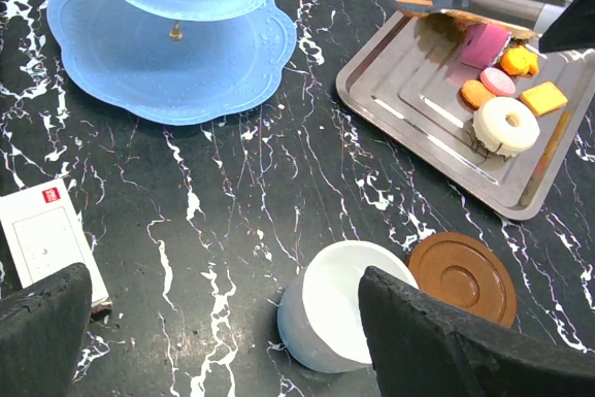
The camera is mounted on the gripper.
Turning the photo upside down by flipping it top to bottom, on which side would the white donut appear, left or right? Format: JSON
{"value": "right"}
If this photo were rotated 360 degrees, which side would the white donut be on, left or right? Format: JSON
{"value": "right"}
